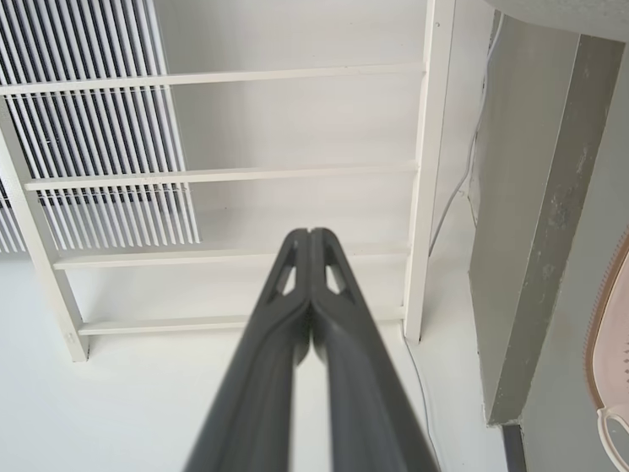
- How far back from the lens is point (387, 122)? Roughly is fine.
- 40 inches
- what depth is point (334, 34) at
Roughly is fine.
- 36 inches
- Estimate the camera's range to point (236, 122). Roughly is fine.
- 40 inches
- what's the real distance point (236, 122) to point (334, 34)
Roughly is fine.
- 12 inches
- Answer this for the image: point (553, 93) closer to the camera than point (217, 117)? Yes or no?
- Yes
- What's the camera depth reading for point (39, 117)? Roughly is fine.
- 31 inches
